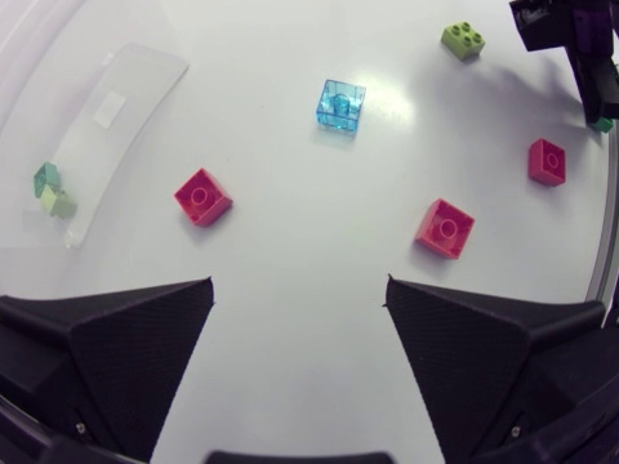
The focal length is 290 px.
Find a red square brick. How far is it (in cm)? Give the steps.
Location: (204, 197)
Edge pixels: (185, 182), (219, 218)
Span in pixels = √((219 - 185)² + (218 - 182)²) = 50 px
Real span ≈ 3.8 cm
Distance = focal length · real span / span in pixels = 290 · 3.8 / 50 = 22.0 cm
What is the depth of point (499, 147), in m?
0.206
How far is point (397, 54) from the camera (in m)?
0.233
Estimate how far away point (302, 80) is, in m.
0.239
